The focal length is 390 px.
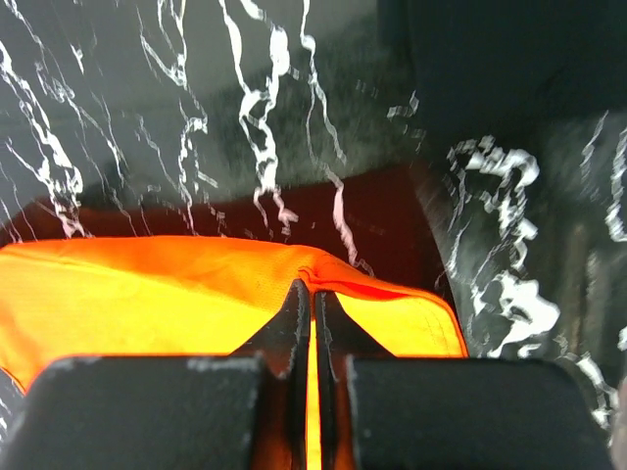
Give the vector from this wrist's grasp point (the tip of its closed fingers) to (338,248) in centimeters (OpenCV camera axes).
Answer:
(1.5, -1.4, 9.0)

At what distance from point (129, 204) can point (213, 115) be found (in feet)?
0.37

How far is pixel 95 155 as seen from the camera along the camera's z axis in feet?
0.97

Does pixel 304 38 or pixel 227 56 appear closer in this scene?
pixel 304 38

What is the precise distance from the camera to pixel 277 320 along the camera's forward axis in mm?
101

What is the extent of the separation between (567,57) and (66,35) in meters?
0.30

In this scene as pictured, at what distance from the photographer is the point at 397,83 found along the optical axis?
0.19 meters

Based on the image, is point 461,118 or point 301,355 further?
point 461,118

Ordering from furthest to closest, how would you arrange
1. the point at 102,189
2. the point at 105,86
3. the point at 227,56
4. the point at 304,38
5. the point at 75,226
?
the point at 75,226
the point at 102,189
the point at 105,86
the point at 227,56
the point at 304,38

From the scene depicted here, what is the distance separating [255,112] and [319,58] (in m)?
0.05

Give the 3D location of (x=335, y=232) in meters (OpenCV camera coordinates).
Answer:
(0.011, -0.004, 0.236)

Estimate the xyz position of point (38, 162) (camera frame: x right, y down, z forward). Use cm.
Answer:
(-24.0, -6.7, 32.7)

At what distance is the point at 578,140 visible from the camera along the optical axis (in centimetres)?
16.9

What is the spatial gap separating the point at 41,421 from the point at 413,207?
19.7cm

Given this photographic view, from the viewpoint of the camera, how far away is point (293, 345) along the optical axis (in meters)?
0.09

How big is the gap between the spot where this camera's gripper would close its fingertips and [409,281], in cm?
9.8

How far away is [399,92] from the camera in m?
0.19

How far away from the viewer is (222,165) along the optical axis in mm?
251

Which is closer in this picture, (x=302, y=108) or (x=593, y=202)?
(x=593, y=202)

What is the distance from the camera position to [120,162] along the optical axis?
288mm

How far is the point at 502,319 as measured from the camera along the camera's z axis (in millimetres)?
214

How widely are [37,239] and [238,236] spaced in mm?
243

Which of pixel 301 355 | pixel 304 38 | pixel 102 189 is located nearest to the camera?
pixel 301 355

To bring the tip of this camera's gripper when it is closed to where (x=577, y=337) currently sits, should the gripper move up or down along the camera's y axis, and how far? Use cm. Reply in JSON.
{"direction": "down", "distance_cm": 3.3}

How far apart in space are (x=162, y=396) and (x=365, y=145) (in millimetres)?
192

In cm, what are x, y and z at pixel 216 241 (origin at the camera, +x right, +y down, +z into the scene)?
(-7.0, 0.1, 26.5)

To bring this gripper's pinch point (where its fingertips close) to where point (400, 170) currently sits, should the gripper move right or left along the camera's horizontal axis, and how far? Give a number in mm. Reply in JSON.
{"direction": "right", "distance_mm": 46}
